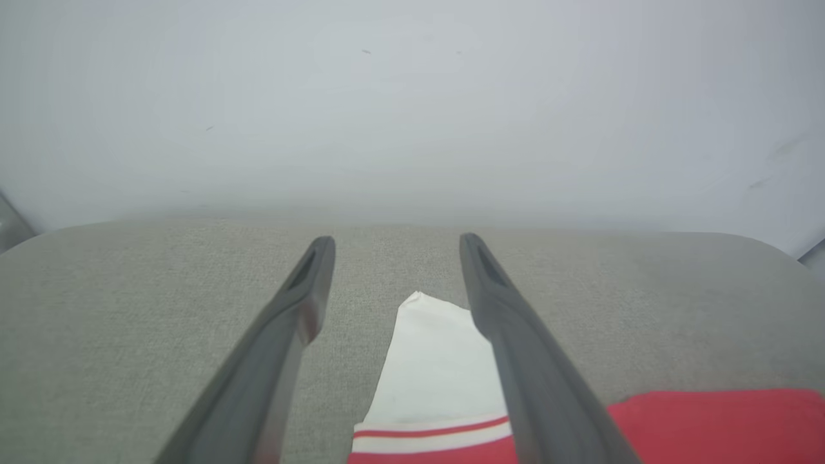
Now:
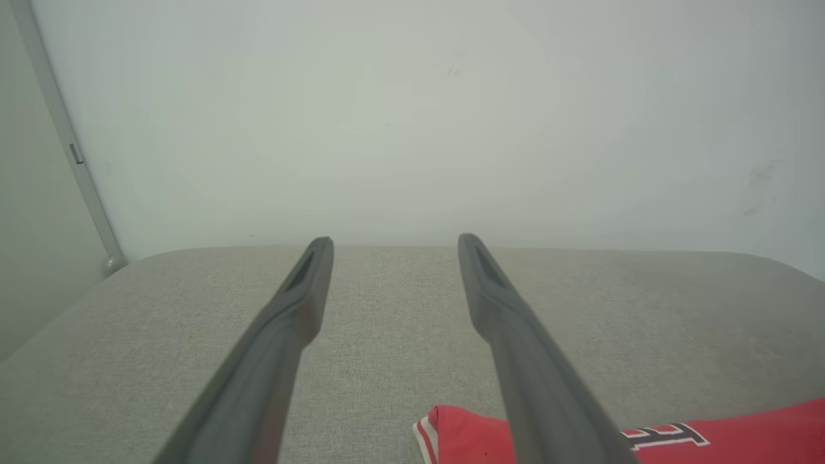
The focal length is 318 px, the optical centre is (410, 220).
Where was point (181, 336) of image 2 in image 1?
[69, 396]
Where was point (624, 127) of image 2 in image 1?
[662, 86]
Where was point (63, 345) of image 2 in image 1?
out of view
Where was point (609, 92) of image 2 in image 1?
[659, 37]
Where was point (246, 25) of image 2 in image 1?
out of view
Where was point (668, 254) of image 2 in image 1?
[681, 249]
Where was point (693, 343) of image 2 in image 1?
[716, 390]
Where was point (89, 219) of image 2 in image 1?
out of view
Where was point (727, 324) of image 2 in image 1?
[748, 359]
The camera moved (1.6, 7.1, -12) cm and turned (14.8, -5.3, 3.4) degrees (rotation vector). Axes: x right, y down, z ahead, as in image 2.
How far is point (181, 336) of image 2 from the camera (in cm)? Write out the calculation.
Match in image 1: (69, 396)
Lens distortion: too large to triangulate
Depth ≈ 30.4 cm
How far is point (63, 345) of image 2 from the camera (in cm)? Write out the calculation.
Match in image 1: out of view, so can't triangulate
Depth ≈ 29.3 cm
